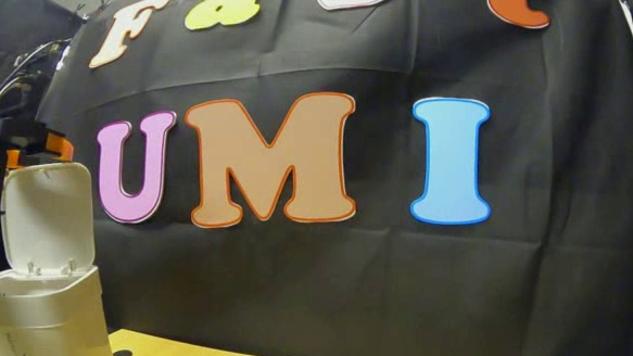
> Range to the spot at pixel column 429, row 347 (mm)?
588 millimetres
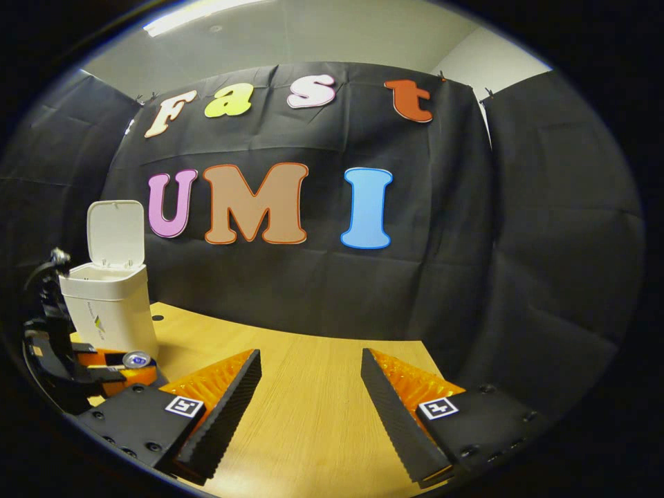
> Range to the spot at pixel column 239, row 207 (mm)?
675 millimetres
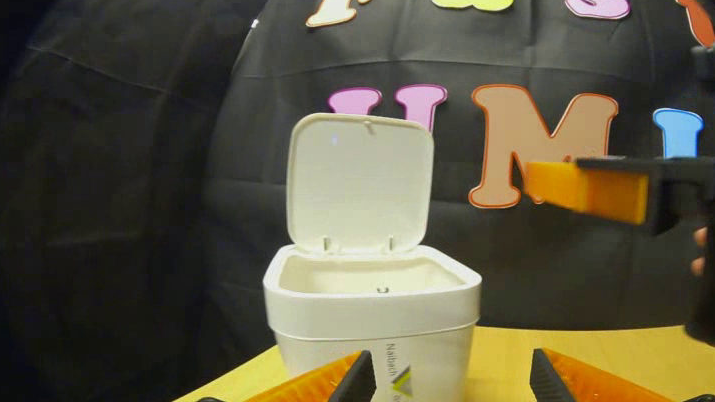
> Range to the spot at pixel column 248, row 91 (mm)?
904 millimetres
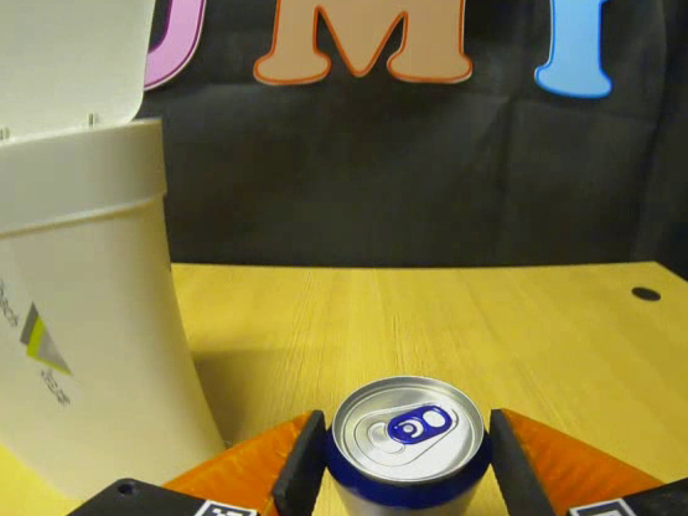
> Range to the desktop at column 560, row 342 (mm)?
404 millimetres
